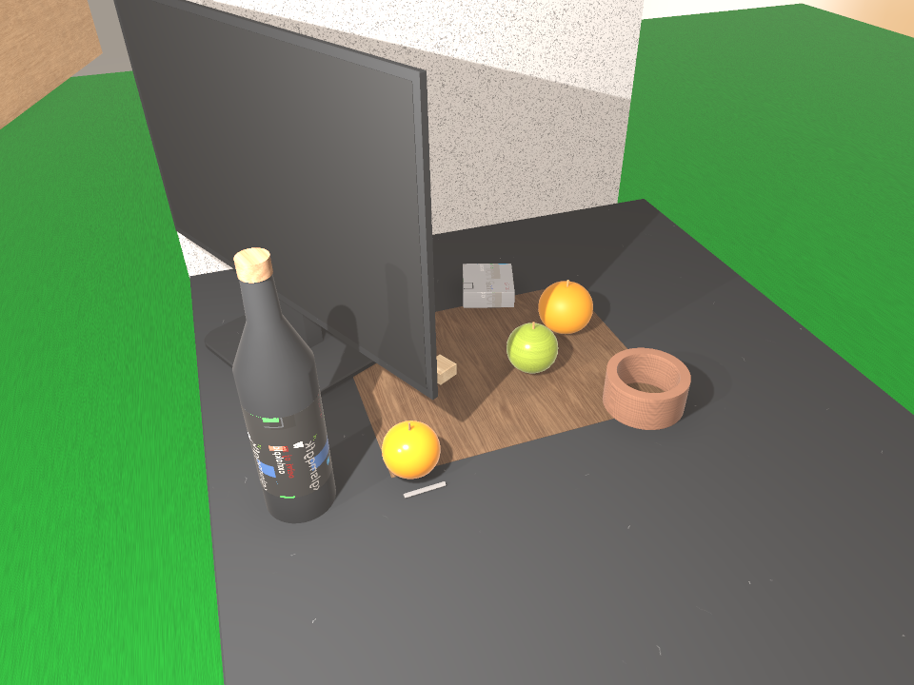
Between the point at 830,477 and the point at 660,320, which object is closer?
the point at 830,477

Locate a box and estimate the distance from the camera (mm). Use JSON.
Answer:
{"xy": [487, 285], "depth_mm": 1085}

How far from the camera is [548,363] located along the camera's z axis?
93.7cm

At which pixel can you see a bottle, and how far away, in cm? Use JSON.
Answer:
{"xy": [281, 401], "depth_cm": 66.7}

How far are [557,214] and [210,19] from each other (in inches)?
28.21

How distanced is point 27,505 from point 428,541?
146.6 cm

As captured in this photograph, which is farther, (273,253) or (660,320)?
(660,320)

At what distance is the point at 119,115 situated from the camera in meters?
3.99

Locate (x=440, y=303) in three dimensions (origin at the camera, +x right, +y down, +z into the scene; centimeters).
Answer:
(-2.5, -6.0, 110.0)

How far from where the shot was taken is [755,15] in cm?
563.5

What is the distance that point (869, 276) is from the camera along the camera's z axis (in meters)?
2.58

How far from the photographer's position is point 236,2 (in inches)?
42.08

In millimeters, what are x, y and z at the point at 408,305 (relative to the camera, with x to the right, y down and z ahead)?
(-50, -38, 751)

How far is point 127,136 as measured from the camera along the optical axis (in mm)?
3742

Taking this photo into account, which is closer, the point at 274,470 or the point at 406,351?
the point at 274,470

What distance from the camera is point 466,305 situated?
1.08m

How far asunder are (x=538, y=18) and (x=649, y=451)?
0.78m

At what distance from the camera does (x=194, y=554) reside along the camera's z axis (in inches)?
65.35

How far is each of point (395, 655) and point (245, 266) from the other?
0.36 metres
